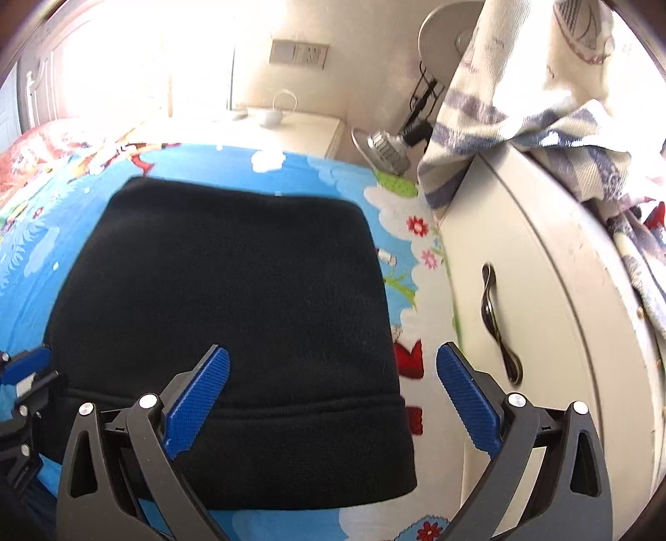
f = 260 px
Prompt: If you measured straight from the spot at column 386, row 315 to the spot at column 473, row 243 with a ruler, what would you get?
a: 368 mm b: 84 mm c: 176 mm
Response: c: 176 mm

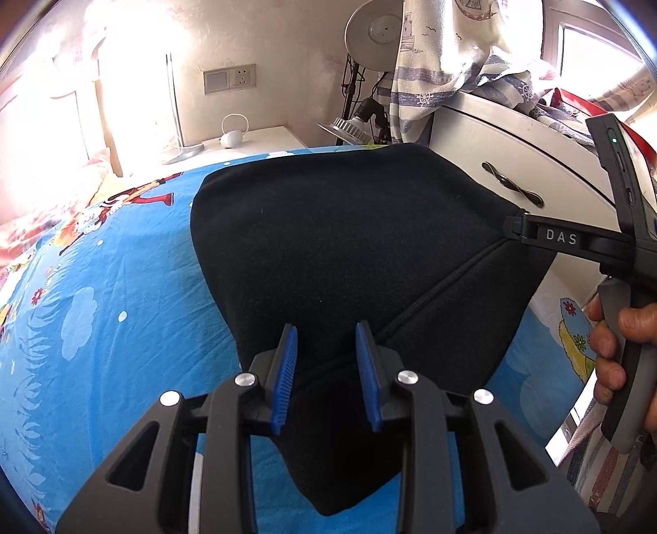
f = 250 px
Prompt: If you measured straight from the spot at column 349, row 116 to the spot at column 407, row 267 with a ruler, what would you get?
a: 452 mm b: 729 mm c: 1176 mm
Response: b: 729 mm

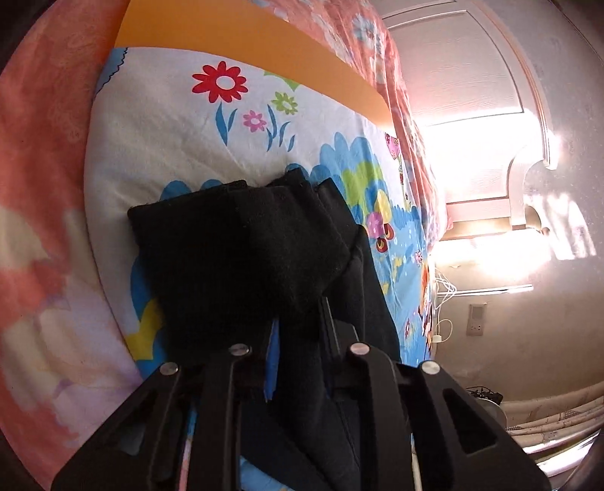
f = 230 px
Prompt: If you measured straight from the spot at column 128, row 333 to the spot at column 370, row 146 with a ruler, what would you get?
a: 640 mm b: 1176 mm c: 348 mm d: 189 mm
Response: c: 348 mm

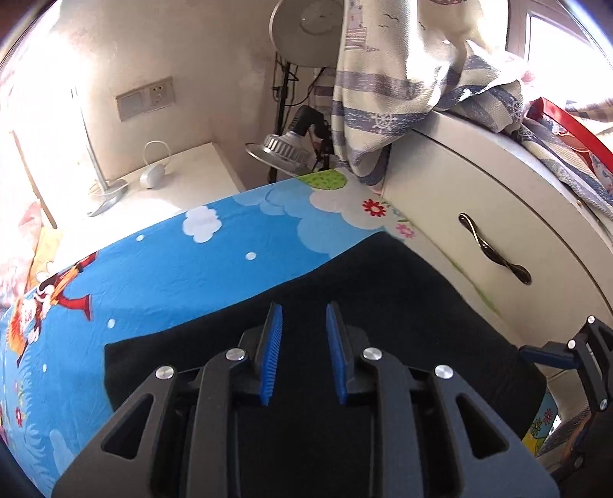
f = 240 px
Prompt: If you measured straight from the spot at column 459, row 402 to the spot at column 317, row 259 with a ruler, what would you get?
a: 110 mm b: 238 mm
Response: b: 238 mm

